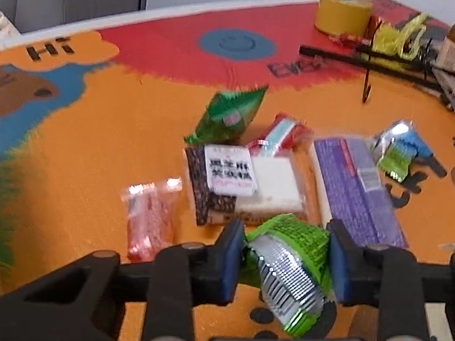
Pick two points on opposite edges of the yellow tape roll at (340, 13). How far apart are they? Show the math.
True span: about 7.7 cm
Opposite edges: (317, 10), (369, 20)
Apparent span = sqrt((369 - 317)^2 + (20 - 10)^2) = 53 px
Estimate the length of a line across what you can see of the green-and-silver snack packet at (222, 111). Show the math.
True span: about 3.3 cm
Opposite edges: (209, 103), (246, 128)
Apparent span = sqrt((246 - 209)^2 + (128 - 103)^2) = 45 px
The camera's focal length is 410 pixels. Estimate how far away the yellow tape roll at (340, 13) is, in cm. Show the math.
Depth = focal length * true span / apparent span = 410 * 7.7 / 53 = 59.6 cm
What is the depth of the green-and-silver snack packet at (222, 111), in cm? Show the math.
Depth = focal length * true span / apparent span = 410 * 3.3 / 45 = 30.1 cm
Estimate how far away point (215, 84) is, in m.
0.39
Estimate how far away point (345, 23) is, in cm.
55.5
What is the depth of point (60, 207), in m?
0.23
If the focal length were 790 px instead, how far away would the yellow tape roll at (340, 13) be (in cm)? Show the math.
Depth = focal length * true span / apparent span = 790 * 7.7 / 53 = 114.8 cm
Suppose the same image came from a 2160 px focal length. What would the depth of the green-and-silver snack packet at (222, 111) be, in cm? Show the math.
Depth = focal length * true span / apparent span = 2160 * 3.3 / 45 = 158.4 cm
